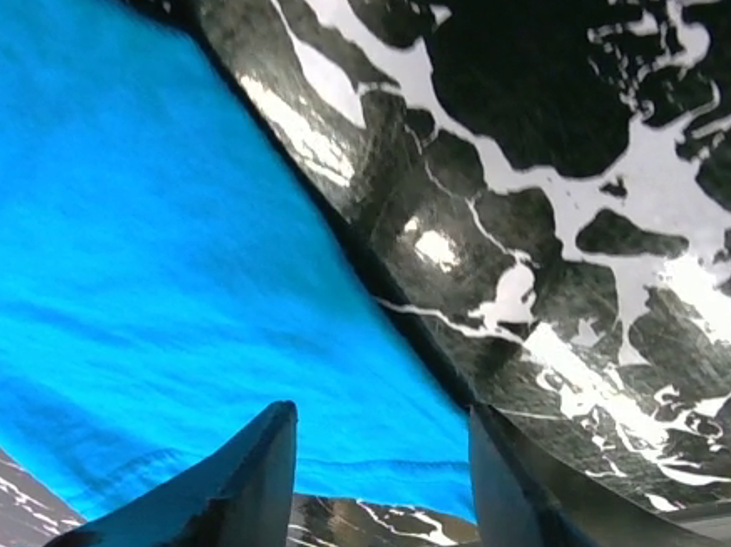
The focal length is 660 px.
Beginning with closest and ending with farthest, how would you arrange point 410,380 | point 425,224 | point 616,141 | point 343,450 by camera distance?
point 616,141 < point 425,224 < point 410,380 < point 343,450

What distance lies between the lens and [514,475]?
9.6cm

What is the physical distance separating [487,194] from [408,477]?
0.104m

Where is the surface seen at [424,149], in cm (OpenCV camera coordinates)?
(1.0, -2.0, 10.9)

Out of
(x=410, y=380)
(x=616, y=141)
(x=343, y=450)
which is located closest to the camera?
(x=616, y=141)

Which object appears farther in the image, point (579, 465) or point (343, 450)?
point (343, 450)

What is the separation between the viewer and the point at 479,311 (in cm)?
13.3

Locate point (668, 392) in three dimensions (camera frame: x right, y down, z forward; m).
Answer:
(0.064, 0.025, 0.135)

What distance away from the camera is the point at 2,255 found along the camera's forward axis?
0.155 metres

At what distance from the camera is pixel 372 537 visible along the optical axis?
24.1 cm

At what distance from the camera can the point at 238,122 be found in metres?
0.114

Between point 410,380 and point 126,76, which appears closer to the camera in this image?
point 126,76

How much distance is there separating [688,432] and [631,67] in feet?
0.298

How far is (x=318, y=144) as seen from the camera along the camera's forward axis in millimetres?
115

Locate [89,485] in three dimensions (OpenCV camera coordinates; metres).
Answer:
(-0.095, 0.073, 0.223)

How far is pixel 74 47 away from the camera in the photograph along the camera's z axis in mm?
98

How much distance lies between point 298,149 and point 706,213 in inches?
2.67

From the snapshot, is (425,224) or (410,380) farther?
(410,380)

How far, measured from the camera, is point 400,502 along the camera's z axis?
0.643 ft

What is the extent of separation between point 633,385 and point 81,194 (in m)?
0.120

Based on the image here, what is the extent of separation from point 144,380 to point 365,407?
0.069 meters

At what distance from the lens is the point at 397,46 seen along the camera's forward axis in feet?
0.320
